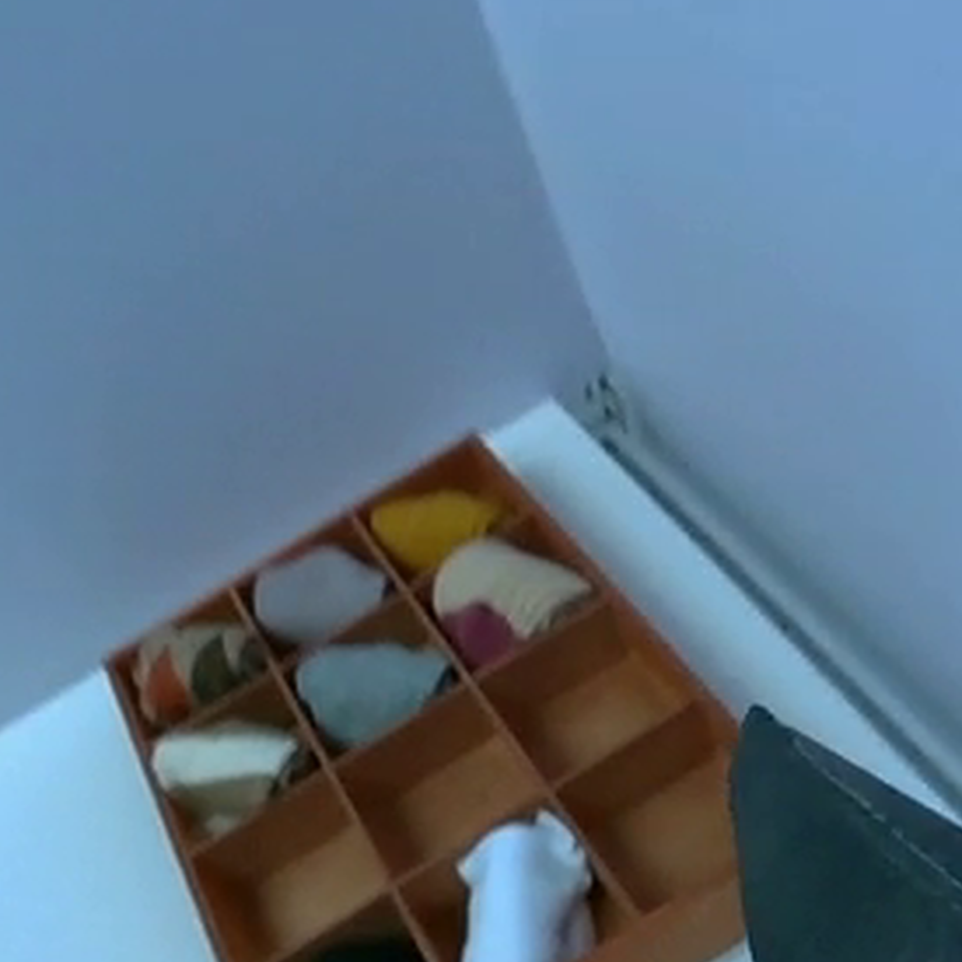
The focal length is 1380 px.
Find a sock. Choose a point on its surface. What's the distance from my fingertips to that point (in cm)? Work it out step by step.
Where the fingertips would meet: at (332, 752), depth ≈ 14.9 cm
Sock: at (320, 589), depth ≈ 78.2 cm
Ahead = object depth − fingertip depth = 78.2 − 14.9 = 63.3 cm
Right of the fingertips ≈ -3.0 cm
Down from the fingertips ≈ -1.4 cm
Straight-line distance = √(ahead² + right² + down²) = √(63.3² + (-3.0)² + (-1.4)²) = 63.4 cm
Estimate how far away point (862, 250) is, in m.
0.493
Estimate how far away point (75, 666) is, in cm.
87.4
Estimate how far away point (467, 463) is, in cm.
81.4
